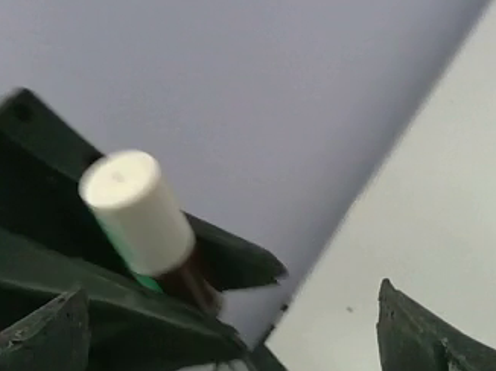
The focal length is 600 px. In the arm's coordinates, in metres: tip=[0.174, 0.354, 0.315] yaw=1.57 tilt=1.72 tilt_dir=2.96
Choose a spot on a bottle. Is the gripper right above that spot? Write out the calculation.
Bottle: pixel (125, 190)
Where the gripper would land: below the image
Offset right in the image ≈ -0.009 m
Offset up in the image ≈ 0.032 m
Image right, in the arm's axes = (cos(yaw), sin(yaw)) = (cos(1.57), sin(1.57)) = (0.001, 1.000)
Image up, in the arm's axes = (-sin(yaw), cos(yaw)) = (-1.000, 0.001)
Move = offset right · image right + offset up · image up = -0.009 · (0.001, 1.000) + 0.032 · (-1.000, 0.001) = (-0.032, -0.009) m
Goal = tip + move = (0.174, 0.354) + (-0.032, -0.009) = (0.142, 0.345) m
Length of the move = √((-0.032)² + (-0.009)²) = 0.033 m
Lined up (within 0.02 m)? 0.033 ≥ 0.02, so no
